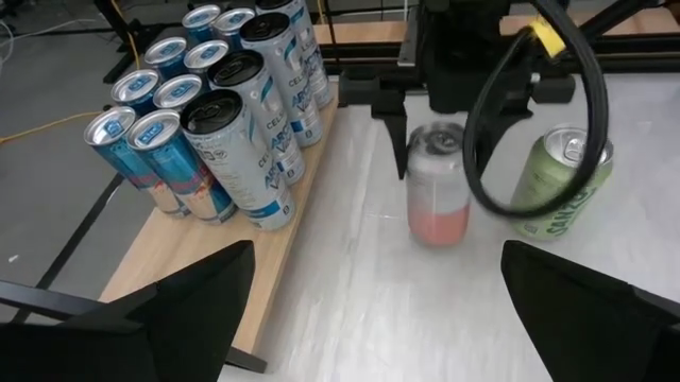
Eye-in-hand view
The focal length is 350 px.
* **which farther the surface at (643, 218) or the surface at (79, 19):** the surface at (79, 19)
* **the surface at (369, 253)/the surface at (177, 161) farther from lens:** the surface at (369, 253)
* **Euclidean the surface at (177, 161)–the surface at (169, 163):** 0.008 m
* **viewer distance to the surface at (169, 163):** 0.317 m
* **depth order the surface at (287, 325) vs the surface at (398, 195) - farther:** the surface at (398, 195)
* **Euclidean distance the surface at (287, 325) to the surface at (643, 218):** 0.402 m
